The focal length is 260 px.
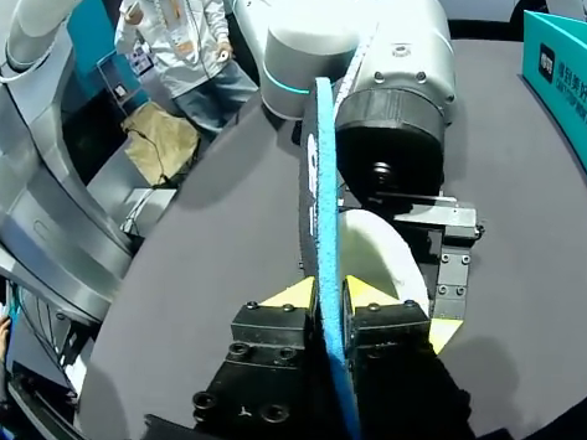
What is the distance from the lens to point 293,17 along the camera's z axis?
0.204 metres

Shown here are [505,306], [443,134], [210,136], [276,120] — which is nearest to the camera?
[443,134]

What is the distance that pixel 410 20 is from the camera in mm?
176

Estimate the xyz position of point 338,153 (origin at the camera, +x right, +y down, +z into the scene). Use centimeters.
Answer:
(2.4, -3.7, 13.9)

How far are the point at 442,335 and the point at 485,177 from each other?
0.200 meters

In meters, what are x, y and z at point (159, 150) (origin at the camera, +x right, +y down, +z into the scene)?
(-0.967, -0.452, 1.651)

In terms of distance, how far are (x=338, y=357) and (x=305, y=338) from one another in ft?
0.078

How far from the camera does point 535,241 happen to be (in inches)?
6.60

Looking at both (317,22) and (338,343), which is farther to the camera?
(317,22)

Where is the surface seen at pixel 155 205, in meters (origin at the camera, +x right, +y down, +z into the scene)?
(-0.510, -0.039, 0.876)

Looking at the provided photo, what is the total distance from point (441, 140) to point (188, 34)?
1.284 meters

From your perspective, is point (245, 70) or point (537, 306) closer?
point (537, 306)

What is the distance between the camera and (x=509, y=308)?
0.152m

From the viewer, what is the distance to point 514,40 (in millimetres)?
1273

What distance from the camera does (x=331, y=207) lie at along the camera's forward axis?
0.328 ft

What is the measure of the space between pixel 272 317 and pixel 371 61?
207 mm

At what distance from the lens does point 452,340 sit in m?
0.162

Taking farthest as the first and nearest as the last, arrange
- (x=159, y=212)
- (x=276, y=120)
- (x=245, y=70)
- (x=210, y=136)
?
(x=210, y=136) → (x=245, y=70) → (x=159, y=212) → (x=276, y=120)

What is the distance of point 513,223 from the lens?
18.9cm

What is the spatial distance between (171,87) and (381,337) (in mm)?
1372

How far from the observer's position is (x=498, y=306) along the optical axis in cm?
15.8

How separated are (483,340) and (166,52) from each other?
1400 mm

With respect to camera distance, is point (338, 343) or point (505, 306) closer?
point (338, 343)
